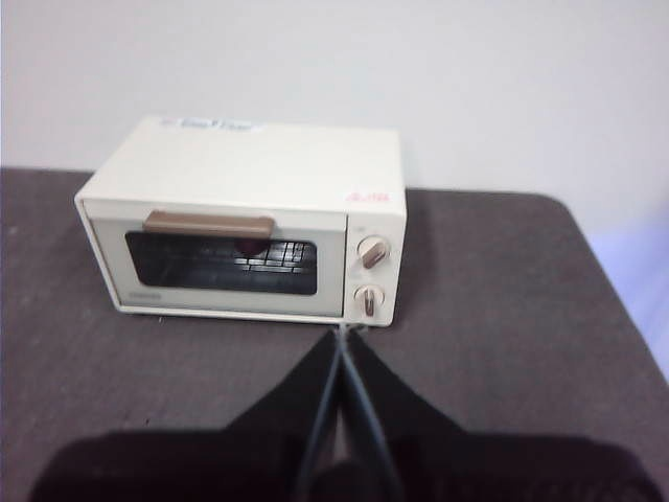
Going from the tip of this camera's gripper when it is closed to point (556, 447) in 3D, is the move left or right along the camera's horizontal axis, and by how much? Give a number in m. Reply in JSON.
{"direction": "right", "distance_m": 0.026}

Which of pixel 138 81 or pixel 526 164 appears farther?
pixel 526 164

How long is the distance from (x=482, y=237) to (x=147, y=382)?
0.564m

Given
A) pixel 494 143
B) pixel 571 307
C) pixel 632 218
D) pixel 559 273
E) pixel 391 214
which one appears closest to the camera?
pixel 391 214

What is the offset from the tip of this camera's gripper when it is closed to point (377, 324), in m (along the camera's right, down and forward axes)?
(0.046, 0.073, 0.482)

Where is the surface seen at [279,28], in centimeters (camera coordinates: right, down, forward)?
(-9.9, -34.7, 74.3)

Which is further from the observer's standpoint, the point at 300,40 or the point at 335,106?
the point at 335,106

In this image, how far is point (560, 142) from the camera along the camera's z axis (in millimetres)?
851

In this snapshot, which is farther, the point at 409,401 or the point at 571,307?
the point at 571,307

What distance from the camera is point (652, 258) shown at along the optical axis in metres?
1.013

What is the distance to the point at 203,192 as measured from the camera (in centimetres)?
51.9

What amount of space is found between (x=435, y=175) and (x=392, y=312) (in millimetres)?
397

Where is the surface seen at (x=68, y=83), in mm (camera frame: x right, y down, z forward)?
(-469, -285, 810)

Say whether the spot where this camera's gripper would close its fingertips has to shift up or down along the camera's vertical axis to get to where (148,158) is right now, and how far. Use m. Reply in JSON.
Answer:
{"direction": "up", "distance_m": 0.136}

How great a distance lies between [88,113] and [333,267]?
0.590 metres

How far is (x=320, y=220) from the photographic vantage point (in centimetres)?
51.2

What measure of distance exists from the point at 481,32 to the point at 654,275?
2.257 ft

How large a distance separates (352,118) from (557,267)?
0.426 metres

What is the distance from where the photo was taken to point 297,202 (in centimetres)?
51.1

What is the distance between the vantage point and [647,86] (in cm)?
77.9

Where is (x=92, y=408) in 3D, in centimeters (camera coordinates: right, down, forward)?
(-28.2, 17.9, 53.4)

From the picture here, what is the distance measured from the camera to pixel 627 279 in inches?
41.63

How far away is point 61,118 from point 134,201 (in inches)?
19.21

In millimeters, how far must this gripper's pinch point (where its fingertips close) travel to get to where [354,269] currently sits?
421

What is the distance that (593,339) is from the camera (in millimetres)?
647

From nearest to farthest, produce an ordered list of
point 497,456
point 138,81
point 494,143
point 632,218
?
1. point 497,456
2. point 138,81
3. point 494,143
4. point 632,218

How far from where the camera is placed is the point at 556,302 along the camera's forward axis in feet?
2.295
